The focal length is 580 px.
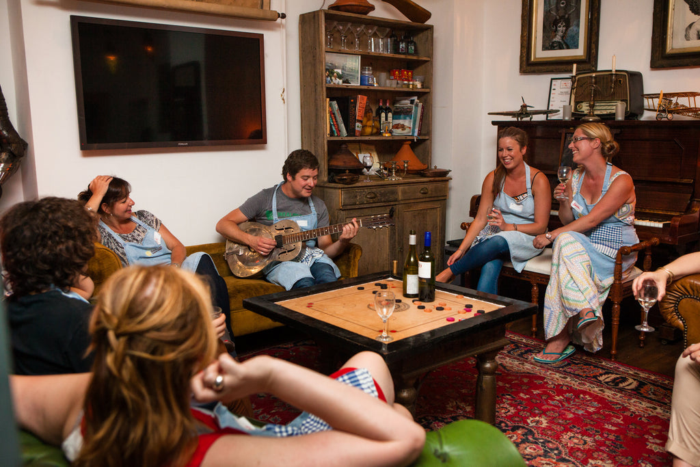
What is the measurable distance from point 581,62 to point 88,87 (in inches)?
136

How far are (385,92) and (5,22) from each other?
262 cm

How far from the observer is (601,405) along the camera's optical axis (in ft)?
8.66

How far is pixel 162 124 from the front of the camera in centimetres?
355

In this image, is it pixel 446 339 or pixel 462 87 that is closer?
pixel 446 339

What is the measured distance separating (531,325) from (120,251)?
2.54m

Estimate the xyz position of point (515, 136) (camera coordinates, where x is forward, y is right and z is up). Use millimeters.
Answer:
(3602, 1019, 599)

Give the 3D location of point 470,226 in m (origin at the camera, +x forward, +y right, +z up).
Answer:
(3.86, 0.80, 0.05)

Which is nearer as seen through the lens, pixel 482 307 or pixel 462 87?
pixel 482 307

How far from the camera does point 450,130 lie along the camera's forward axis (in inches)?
192

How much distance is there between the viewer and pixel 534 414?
2559mm

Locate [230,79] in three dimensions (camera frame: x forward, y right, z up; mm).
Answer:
(3807, -778, 1003)

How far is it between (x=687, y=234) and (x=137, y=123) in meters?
3.30

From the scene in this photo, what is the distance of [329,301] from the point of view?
255 cm

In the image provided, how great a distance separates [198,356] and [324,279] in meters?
2.37

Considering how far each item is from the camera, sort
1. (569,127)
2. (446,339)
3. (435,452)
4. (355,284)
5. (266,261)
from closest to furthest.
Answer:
(435,452)
(446,339)
(355,284)
(266,261)
(569,127)

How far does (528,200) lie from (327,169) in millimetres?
1387

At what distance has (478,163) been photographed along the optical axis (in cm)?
516

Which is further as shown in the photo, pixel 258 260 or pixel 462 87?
pixel 462 87

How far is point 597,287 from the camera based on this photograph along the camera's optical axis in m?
3.19

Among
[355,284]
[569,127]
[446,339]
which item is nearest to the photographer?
[446,339]

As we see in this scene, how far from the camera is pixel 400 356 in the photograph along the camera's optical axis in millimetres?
1930

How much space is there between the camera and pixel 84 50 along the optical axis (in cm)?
321
